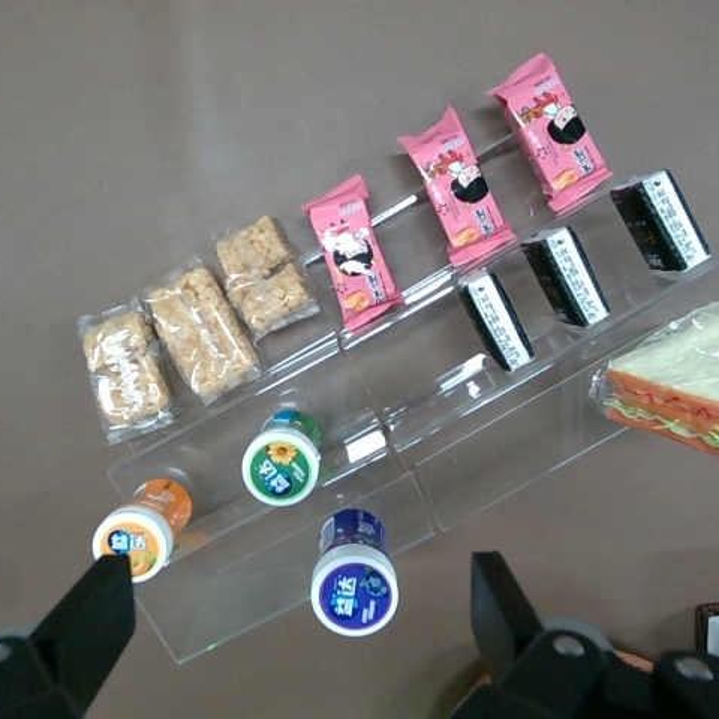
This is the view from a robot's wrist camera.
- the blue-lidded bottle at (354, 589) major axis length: 0.09 m.
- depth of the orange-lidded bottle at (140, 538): 0.42 m.
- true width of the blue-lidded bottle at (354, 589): 0.05 m.
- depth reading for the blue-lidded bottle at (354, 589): 0.36 m.
